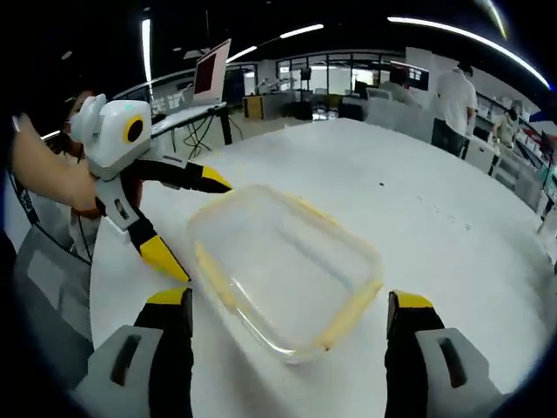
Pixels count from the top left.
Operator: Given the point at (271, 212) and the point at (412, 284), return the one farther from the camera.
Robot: The point at (271, 212) lies farther out.
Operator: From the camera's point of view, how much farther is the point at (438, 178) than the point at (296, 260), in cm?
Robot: About 15.2 centimetres.
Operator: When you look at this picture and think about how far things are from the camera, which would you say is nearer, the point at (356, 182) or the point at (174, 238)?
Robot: That's the point at (174, 238).
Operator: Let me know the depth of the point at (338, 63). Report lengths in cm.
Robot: 358.0 centimetres from the camera.
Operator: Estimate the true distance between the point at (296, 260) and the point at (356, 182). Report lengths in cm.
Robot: The distance is about 22.3 centimetres.
